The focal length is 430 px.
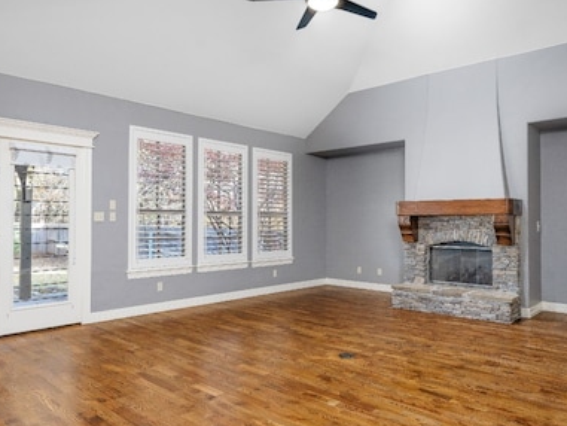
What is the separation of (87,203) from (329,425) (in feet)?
13.4

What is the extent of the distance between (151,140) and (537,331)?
5.40 meters

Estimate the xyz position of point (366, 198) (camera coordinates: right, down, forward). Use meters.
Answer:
(1.56, -0.26, 7.94)

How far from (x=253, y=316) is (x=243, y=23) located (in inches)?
147

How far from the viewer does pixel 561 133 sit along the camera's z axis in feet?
19.0

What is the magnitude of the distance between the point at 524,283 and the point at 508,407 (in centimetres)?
327

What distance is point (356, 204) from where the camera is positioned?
807 centimetres

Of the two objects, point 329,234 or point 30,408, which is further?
point 329,234

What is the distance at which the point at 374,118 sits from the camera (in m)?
7.10

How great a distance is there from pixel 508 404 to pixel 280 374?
167cm

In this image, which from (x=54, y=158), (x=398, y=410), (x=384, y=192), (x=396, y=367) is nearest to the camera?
(x=398, y=410)

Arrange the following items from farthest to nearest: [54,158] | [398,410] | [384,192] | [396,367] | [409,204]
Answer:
[384,192] → [409,204] → [54,158] → [396,367] → [398,410]

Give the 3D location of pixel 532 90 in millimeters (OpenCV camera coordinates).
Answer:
(3215, -1587, 5465)

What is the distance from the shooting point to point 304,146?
807cm

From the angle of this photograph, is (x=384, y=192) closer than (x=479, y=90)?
No

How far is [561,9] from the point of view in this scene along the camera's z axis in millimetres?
4972

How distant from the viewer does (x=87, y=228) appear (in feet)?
17.3

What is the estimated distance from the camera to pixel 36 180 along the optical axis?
4.95 metres

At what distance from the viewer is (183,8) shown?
4.76 meters

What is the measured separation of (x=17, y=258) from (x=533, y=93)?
656 centimetres

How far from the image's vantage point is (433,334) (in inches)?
185

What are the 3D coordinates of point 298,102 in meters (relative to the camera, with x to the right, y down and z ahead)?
(0.25, -1.85, 7.11)

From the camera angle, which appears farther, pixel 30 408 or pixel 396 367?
pixel 396 367
